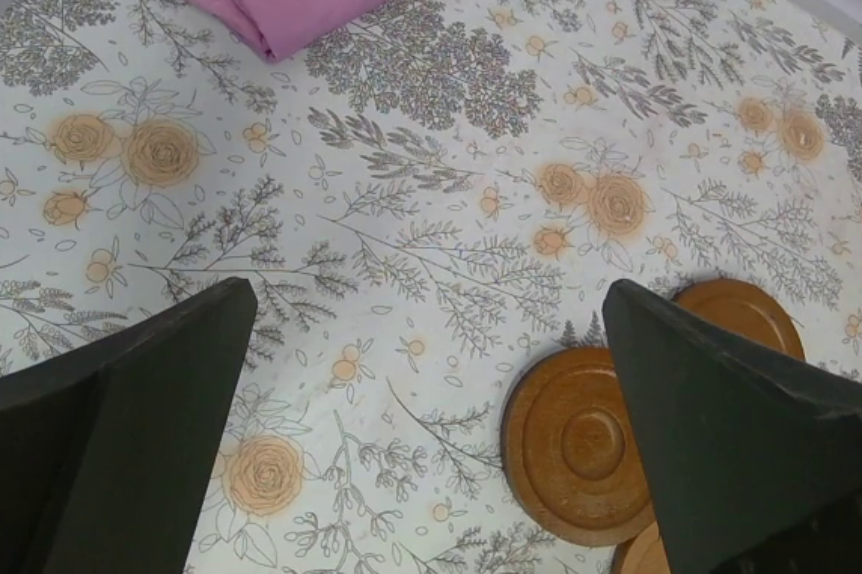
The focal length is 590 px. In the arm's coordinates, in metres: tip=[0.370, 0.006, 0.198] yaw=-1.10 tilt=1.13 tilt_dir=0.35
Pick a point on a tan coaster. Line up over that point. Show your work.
Tan coaster: pixel (570, 454)
Spot straight below the gripper: (344, 332)
Gap right in the image ~ 0.129 m
Gap up in the image ~ -0.067 m
Image right, in the arm's axes = (cos(yaw), sin(yaw)) = (cos(-1.10), sin(-1.10)) = (0.454, -0.891)
Image up, in the arm's axes = (-sin(yaw), cos(yaw)) = (0.891, 0.454)
Move = gap right * image right + gap up * image up = 0.129 * (0.454, -0.891) + (-0.067) * (0.891, 0.454) = (-0.001, -0.145) m
New position = tip + move = (0.370, 0.006) + (-0.001, -0.145) = (0.369, -0.139) m
Distance to move = sqrt((-0.001)**2 + (-0.145)**2) = 0.145 m
Lined up to begin with (within 0.02 m)? 0.145 >= 0.02, so no
